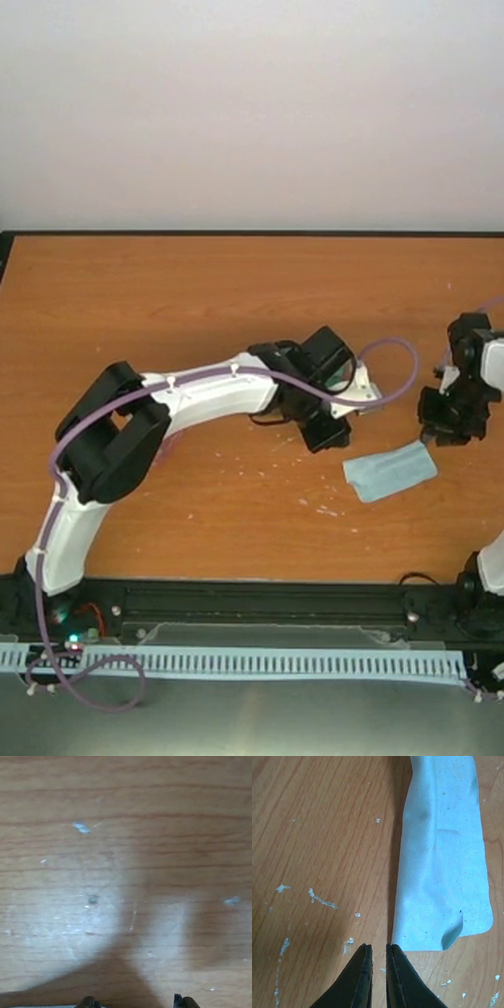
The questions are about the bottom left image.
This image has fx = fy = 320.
the surface at (59, 801) distance from lens (cm) = 9.0
Euclidean the surface at (185, 905)–the surface at (68, 994) (cm) = 6.2
the surface at (21, 928) to the surface at (59, 801) dist (cm) = 5.0
the surface at (21, 928) depth estimate (cm) = 11.3
